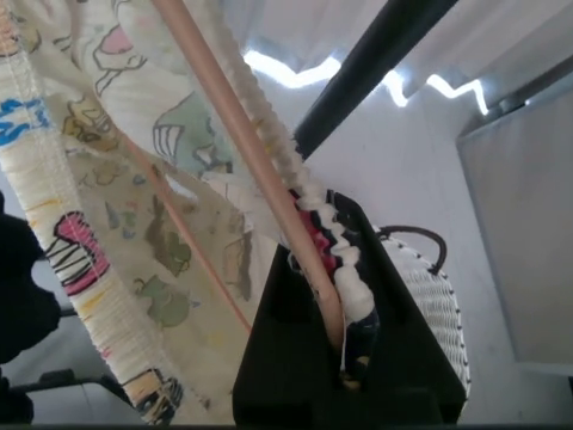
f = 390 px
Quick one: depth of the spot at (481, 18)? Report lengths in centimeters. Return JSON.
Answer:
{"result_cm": 103.8}
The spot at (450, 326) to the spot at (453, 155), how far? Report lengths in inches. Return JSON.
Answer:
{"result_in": 32.5}
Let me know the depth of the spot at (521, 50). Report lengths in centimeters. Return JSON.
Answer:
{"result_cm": 120.9}
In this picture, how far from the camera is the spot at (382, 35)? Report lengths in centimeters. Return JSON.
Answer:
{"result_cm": 16.8}
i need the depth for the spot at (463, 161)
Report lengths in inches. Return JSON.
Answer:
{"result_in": 55.2}
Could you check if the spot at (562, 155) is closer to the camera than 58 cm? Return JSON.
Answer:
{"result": false}
